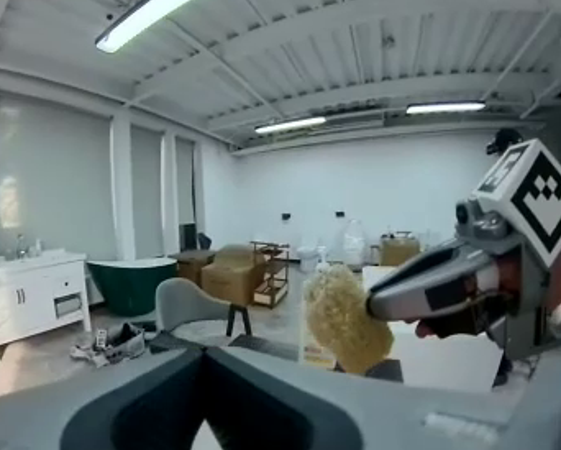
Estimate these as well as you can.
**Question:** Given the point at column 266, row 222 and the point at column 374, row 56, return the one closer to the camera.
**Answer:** the point at column 374, row 56

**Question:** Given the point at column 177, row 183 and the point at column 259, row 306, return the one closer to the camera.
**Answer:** the point at column 259, row 306

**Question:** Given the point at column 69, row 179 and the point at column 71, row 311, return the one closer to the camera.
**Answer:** the point at column 71, row 311

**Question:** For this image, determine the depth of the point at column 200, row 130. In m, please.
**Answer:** around 3.93 m

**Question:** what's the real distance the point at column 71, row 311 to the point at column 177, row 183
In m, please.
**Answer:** around 2.66 m

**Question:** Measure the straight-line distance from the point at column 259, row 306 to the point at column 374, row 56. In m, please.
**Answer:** around 3.14 m

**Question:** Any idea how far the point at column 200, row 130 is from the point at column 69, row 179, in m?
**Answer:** around 2.42 m

